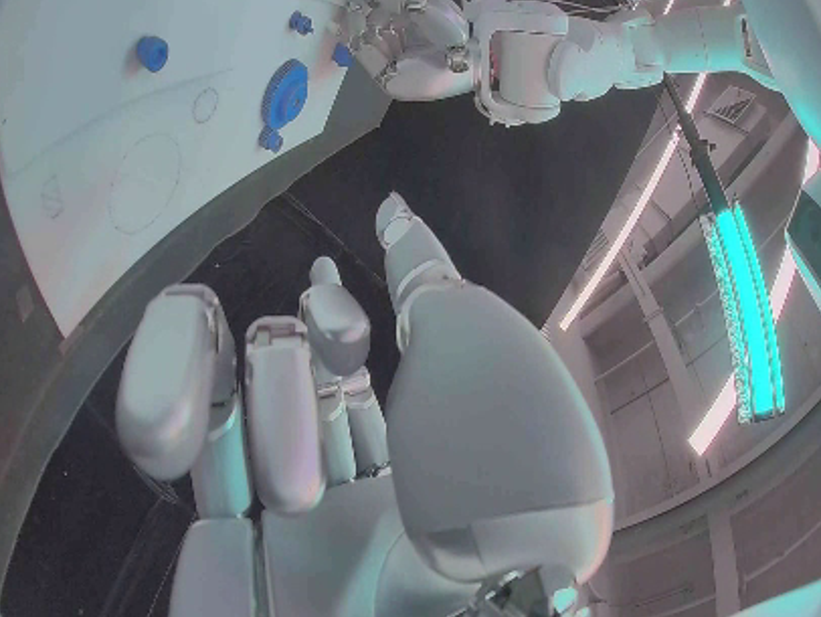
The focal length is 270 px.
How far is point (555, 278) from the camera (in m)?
1.193
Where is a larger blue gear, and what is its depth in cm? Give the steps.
Pixel: (286, 92)
Opposite edges: (270, 125), (301, 64)
Apparent span = √((301 − 270)² + (125 − 64)²) = 68 px
Actual span ≈ 5.8 cm
Distance from the camera = focal length × actual span ÷ apparent span = 270 × 5.8 ÷ 68 = 23.0 cm
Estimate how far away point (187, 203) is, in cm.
18.3
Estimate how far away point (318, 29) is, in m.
0.209
